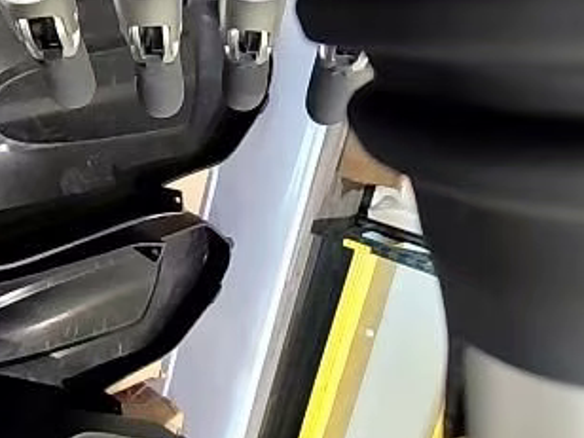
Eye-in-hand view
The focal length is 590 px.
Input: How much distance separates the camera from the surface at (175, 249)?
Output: about 438 millimeters
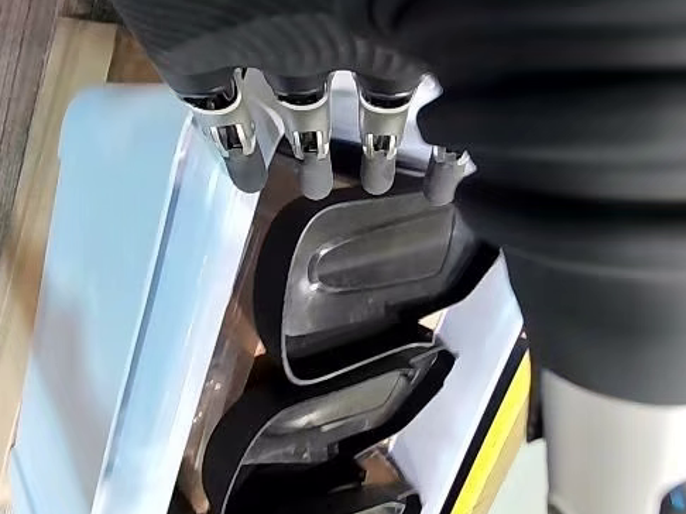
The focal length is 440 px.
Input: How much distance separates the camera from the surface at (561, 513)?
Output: about 73 millimeters
